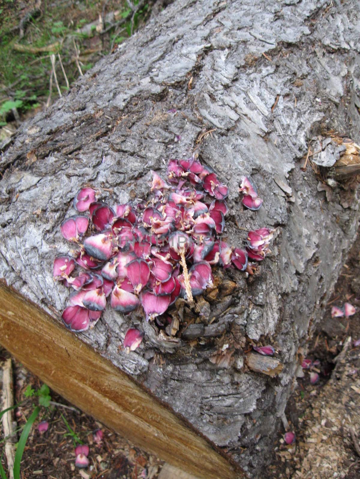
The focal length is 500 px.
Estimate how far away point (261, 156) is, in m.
0.589
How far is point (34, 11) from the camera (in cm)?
126.8
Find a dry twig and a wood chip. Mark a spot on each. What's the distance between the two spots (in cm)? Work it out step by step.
Dry twig: at (55, 73), depth ~ 107.8 cm
Wood chip: at (264, 364), depth ~ 53.5 cm
Difference across the image ~ 61.3 cm
Depth difference = 107.8 - 53.5 = 54.3 cm
Total distance = sqrt(difference across the image**2 + depth difference**2) = sqrt(61.3**2 + 54.3**2) = 81.9 cm
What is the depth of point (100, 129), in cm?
60.0
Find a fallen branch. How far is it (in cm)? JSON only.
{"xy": [37, 49], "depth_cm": 119.0}
